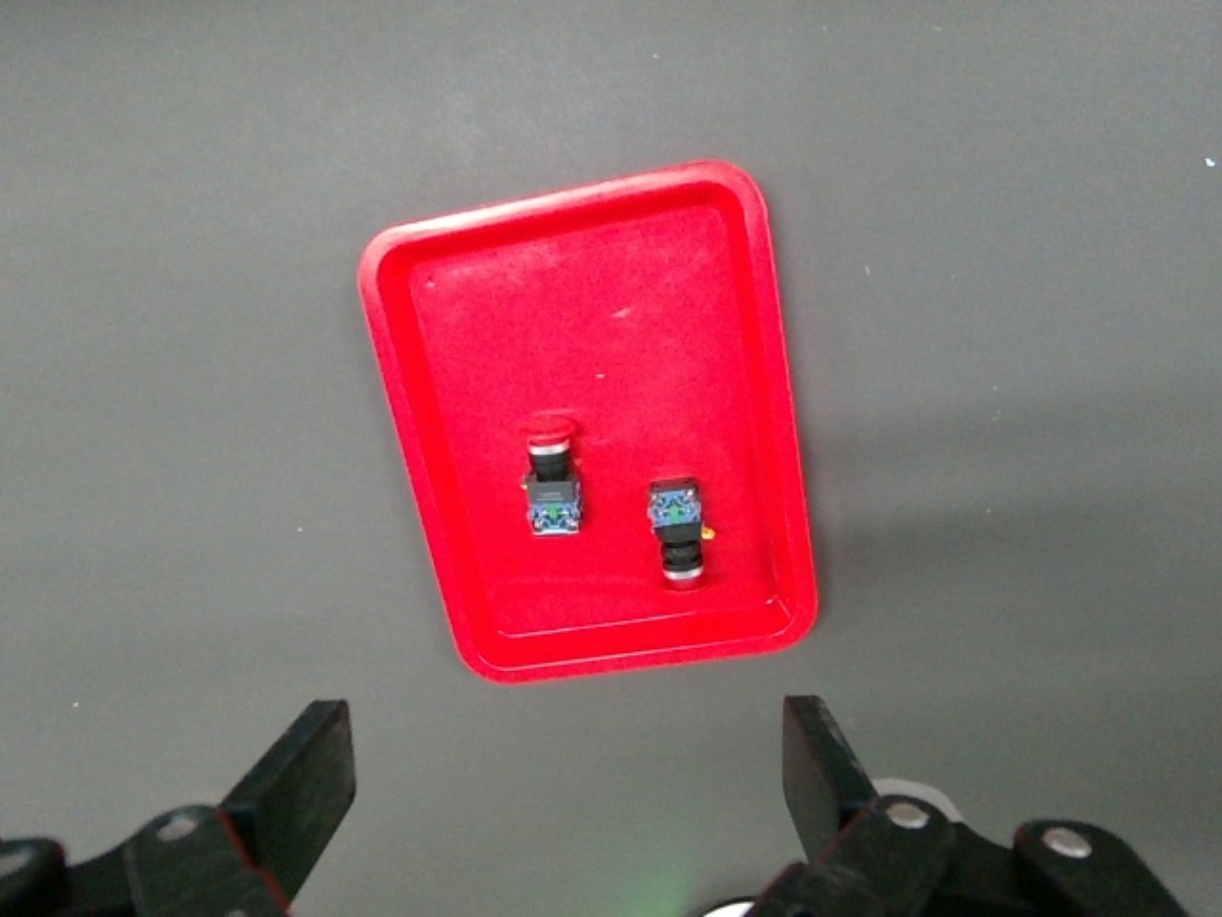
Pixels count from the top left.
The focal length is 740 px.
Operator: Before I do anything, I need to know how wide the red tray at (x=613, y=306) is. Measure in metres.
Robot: ~0.263 m
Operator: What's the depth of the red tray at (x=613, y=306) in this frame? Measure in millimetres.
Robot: ~494 mm
